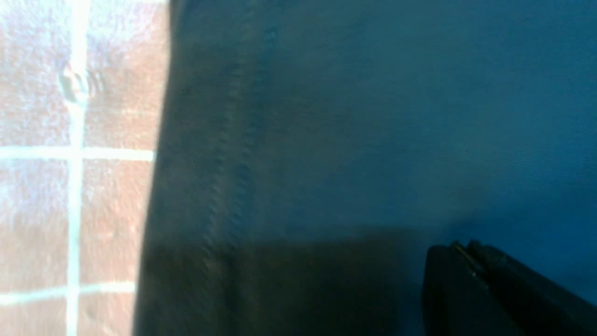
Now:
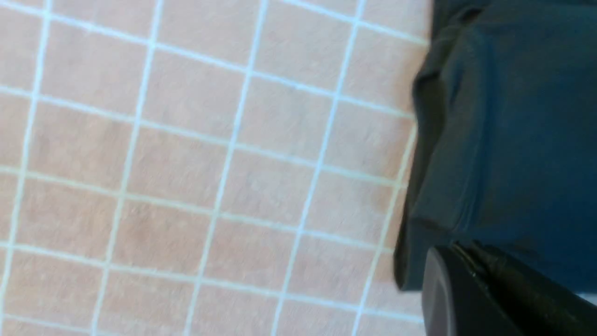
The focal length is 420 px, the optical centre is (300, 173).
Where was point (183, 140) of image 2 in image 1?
out of view
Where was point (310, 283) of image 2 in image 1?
out of view
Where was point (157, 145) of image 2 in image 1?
out of view
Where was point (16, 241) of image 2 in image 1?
out of view
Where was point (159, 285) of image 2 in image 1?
out of view
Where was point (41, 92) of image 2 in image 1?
out of view
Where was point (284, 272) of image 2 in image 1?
out of view
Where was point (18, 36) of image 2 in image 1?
out of view
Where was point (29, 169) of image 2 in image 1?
out of view
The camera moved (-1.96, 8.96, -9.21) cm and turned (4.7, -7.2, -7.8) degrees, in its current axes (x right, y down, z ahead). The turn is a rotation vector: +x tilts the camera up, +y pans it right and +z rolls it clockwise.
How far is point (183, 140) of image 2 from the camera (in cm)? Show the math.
In image 1: out of view, so can't triangulate
Depth ≈ 21.5 cm
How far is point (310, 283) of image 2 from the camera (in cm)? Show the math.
In image 1: out of view, so can't triangulate
Depth ≈ 24.4 cm
